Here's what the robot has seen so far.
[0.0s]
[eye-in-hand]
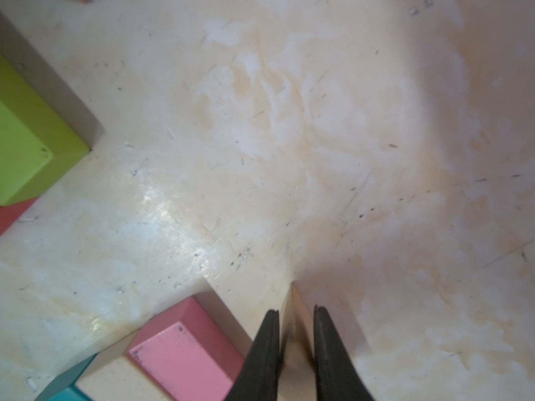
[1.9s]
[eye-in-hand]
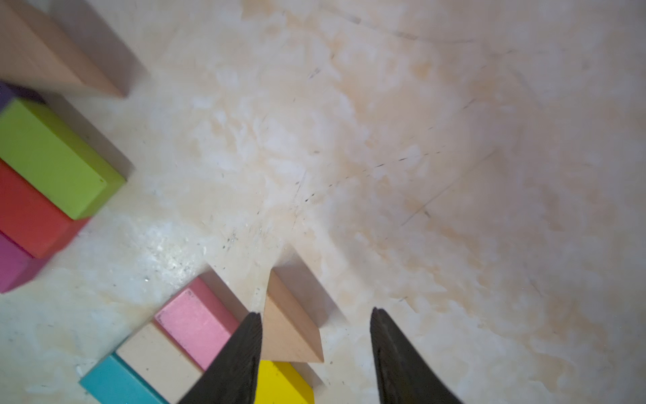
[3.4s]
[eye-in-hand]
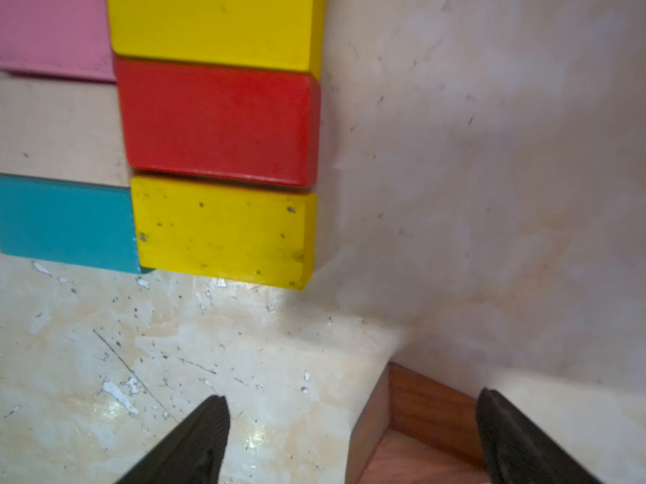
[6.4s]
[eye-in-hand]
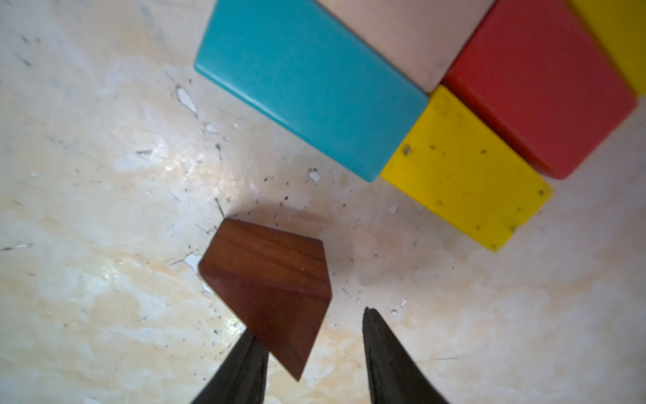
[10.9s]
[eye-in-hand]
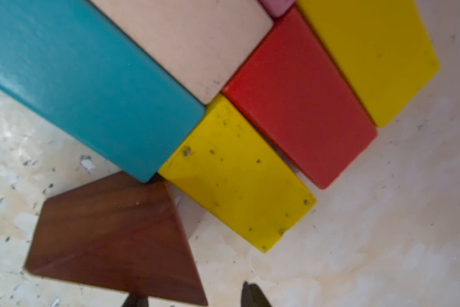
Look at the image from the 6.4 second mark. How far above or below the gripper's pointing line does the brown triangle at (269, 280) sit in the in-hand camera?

About 3.1 cm up.

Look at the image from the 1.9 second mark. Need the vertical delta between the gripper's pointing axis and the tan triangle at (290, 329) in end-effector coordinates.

Moving 4.1 cm down aligns it.

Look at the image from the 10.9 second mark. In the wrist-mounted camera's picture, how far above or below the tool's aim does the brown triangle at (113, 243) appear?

Move 2.9 cm up.

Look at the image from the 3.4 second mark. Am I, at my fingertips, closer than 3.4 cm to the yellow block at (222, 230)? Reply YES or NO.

NO

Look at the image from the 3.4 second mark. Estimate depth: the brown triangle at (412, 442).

9.5 cm, roughly.

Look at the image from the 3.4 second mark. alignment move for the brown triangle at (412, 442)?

2.0 cm to the right and 0.9 cm down, then it's aligned.

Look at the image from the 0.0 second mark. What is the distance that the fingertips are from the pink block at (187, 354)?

It's 5.3 cm.

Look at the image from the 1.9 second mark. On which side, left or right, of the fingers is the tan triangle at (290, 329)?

Looks like left.

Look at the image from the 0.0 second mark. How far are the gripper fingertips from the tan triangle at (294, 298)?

About 1.8 cm straight-line.

